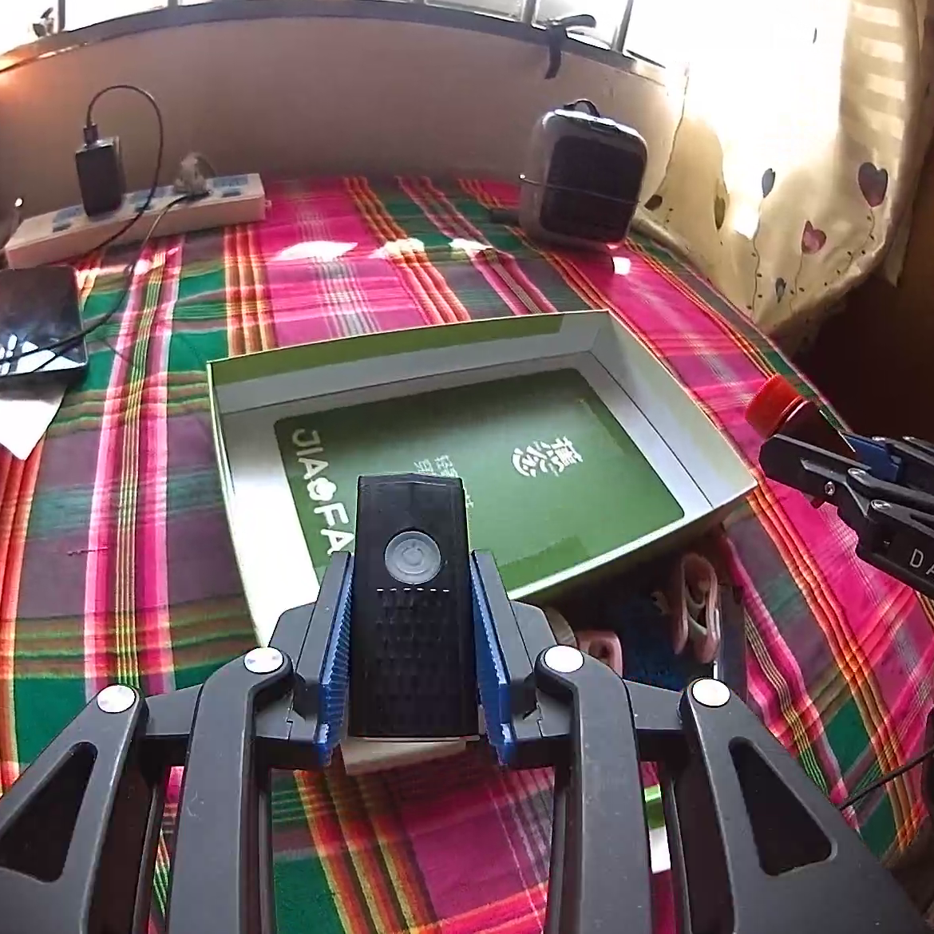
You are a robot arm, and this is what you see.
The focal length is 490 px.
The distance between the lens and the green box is 24.9 centimetres.
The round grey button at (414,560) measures 1.3 centimetres across.
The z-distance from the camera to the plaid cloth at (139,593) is 17.4 centimetres.
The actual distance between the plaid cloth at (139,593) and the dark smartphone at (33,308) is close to 23.3 centimetres.
